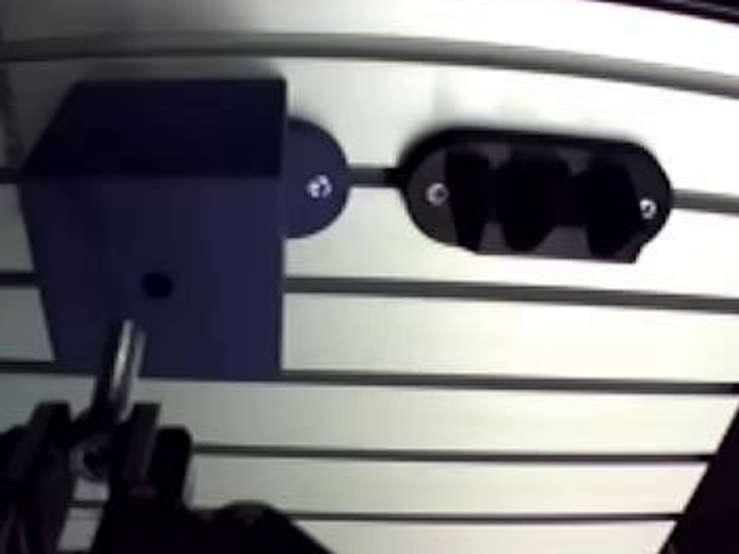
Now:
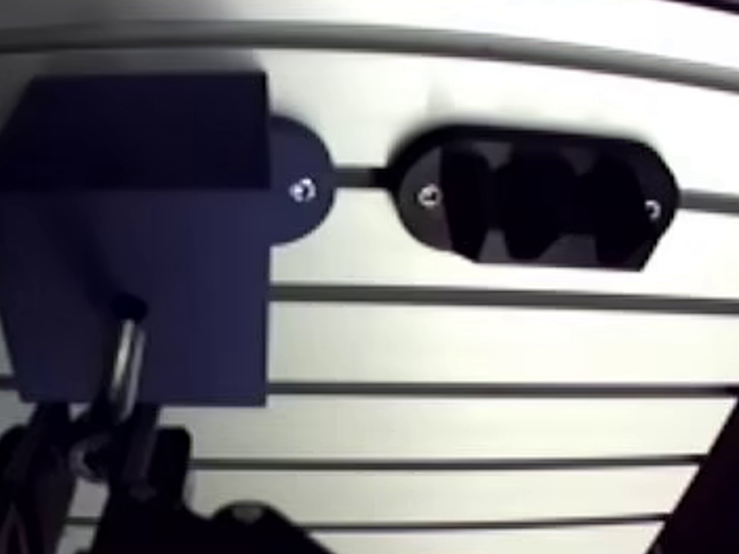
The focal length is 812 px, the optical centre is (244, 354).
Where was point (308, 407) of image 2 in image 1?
[319, 395]
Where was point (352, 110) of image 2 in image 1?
[365, 114]
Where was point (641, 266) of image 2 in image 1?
[633, 258]
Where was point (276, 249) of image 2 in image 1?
[291, 242]
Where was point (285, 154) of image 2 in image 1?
[303, 154]
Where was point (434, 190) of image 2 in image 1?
[440, 188]
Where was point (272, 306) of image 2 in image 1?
[286, 296]
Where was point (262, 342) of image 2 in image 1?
[276, 328]
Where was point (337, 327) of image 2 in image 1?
[355, 318]
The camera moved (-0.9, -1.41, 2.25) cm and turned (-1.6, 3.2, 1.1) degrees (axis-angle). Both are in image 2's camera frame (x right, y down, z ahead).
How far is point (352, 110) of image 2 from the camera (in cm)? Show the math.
Match in image 1: (365, 114)
Lens distortion: too large to triangulate
Depth ≈ 24.6 cm
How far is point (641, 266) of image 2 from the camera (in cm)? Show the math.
Match in image 1: (633, 258)
Lens distortion: too large to triangulate
Depth ≈ 23.8 cm
